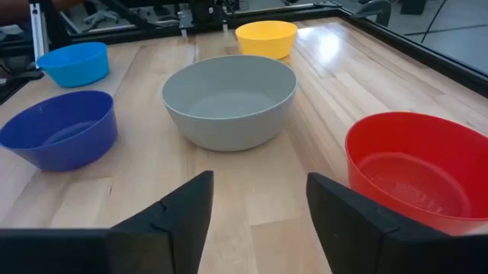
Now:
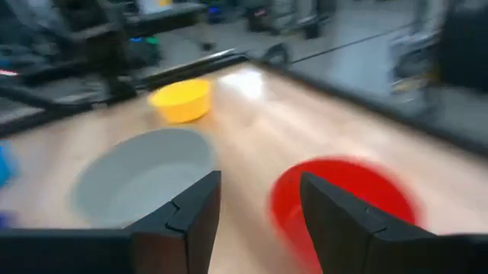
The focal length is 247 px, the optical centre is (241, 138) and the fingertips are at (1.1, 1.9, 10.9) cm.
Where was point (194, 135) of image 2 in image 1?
[280, 66]
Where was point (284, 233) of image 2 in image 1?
[359, 172]
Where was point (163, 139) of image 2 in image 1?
[246, 65]
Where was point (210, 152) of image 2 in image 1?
[292, 83]
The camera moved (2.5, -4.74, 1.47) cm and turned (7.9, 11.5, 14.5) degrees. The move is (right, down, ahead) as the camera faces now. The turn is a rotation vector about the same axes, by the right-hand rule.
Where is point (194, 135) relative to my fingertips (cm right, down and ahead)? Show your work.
Same point in image 1: (280, 66)
Lens distortion: small
With the camera's turn undone = (280, 66) rotated by (-7.9, -11.5, -14.5) degrees = (216, 101)
Parallax in y = 101 - 135 = -34 px
Pixels from centre = 101 - 138 = -37 px
Depth = (focal length * move down - pixels from centre * move ahead) / parallax = (247 * (-4.74) - (-37) * 1.47) / (-34) = (-1170.78 - (-54.39)) / (-34) = -1116.39 / (-34) = 32.8 cm
Right of the camera: about -6.4 cm
Down from the camera: about -0.3 cm
From the fingertips = (right, down, depth) - fingertips = (-6.4, -0.3, 32.8) - (1.1, 1.9, 10.9) = (-7.5, -2.2, 21.9) cm
Is that point where the fingertips would close? no
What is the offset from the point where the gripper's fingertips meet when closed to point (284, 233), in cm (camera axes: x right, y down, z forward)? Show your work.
Same point in image 1: (359, 172)
Lens distortion: small
With the camera's turn undone = (359, 172) rotated by (-7.9, -11.5, -14.5) degrees = (313, 180)
Parallax in y = 180 - 233 = -53 px
Pixels from centre = 180 - 138 = 42 px
Depth = (focal length * move down - pixels from centre * move ahead) / parallax = (247 * (-4.74) - 42 * 1.47) / (-53) = (-1170.78 - 61.74) / (-53) = -1232.52 / (-53) = 23.3 cm
Right of the camera = (x - centre x) * depth / focal length = (284 - 241) * 23.3 / 247 = 4.1 cm
Down from the camera = (y - centre y) * depth / focal length = (233 - 138) * 23.3 / 247 = 9.0 cm
From the fingertips = (right, down, depth) - fingertips = (4.1, 9.0, 23.3) - (1.1, 1.9, 10.9) = (3.0, 7.1, 12.4) cm
Is that point where the fingertips would close? no
